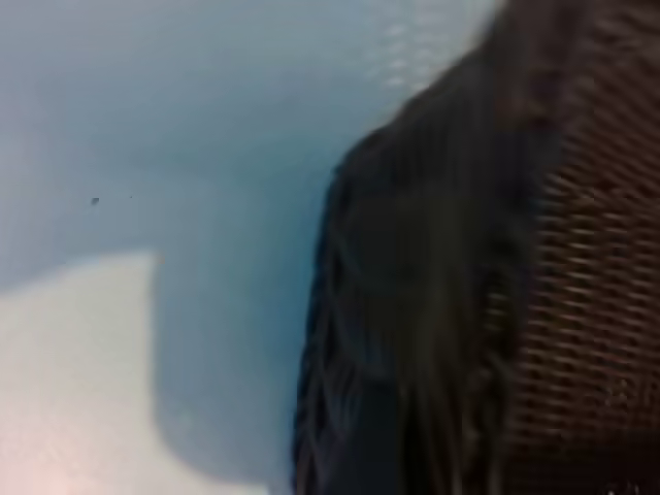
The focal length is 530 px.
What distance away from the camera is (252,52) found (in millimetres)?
216

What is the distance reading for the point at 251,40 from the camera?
215mm

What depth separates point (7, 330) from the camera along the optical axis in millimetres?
206

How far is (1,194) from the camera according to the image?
0.674 feet

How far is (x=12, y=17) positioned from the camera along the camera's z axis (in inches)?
7.68

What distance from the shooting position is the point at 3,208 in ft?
0.674

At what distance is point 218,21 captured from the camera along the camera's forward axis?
21.1cm

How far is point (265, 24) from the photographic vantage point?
8.47 inches
